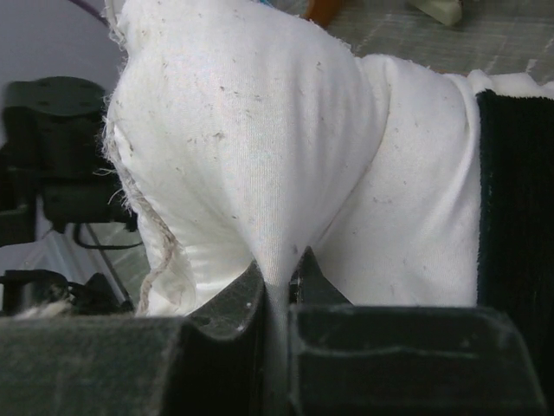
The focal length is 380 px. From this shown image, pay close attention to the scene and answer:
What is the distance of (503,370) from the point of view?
30 mm

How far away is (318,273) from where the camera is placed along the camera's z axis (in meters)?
0.110

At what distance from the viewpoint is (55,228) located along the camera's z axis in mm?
338

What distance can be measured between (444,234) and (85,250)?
64.1cm

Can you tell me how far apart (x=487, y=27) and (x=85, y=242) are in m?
0.687

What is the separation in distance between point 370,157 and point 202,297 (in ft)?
0.288

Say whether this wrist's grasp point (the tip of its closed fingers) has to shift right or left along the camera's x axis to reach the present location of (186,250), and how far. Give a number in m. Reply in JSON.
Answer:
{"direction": "left", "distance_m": 0.042}

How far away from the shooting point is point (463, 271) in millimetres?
134

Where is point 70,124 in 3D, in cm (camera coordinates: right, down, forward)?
(-14.9, -6.1, 28.3)

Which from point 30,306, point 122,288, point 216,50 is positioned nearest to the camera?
point 216,50

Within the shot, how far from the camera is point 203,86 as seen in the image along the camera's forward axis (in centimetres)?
12.6

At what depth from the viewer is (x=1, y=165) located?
1.036 feet

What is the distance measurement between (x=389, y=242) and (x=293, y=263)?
47mm

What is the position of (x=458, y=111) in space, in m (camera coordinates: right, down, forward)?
(0.075, -0.040, 0.150)

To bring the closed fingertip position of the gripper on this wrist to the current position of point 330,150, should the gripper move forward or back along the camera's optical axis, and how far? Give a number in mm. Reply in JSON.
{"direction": "back", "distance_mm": 24}

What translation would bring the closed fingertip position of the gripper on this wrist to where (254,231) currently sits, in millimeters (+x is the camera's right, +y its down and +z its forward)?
(-12, -11, -41)

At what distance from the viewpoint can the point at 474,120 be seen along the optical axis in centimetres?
14.9

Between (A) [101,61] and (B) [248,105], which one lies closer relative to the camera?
(B) [248,105]

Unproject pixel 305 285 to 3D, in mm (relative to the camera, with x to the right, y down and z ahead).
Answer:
(8, 20, 99)

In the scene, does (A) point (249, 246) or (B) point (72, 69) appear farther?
(B) point (72, 69)

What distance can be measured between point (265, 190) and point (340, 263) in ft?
0.148

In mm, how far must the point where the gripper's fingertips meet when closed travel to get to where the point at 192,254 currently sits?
40

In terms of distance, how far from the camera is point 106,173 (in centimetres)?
32.1

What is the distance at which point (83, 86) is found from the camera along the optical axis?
30.5 cm

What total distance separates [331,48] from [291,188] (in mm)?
62

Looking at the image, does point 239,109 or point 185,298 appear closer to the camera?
point 239,109

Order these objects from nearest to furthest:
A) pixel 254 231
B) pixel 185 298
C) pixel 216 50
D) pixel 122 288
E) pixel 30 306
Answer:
1. pixel 254 231
2. pixel 216 50
3. pixel 185 298
4. pixel 30 306
5. pixel 122 288
